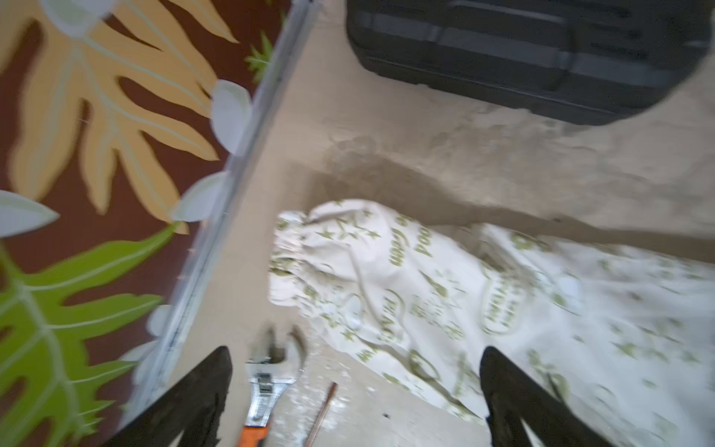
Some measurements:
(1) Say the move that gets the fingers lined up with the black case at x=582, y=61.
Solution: 149 millimeters right / 101 millimeters up.
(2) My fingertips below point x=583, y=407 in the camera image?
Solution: No.
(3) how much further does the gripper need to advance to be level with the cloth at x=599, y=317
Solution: 79 millimeters.
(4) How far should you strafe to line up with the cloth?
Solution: 189 millimeters right.
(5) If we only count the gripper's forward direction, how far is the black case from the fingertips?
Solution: 128 millimeters.
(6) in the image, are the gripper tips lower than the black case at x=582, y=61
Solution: Yes.
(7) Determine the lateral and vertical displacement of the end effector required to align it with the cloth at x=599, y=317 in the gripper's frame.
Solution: 189 millimeters right / 62 millimeters down.
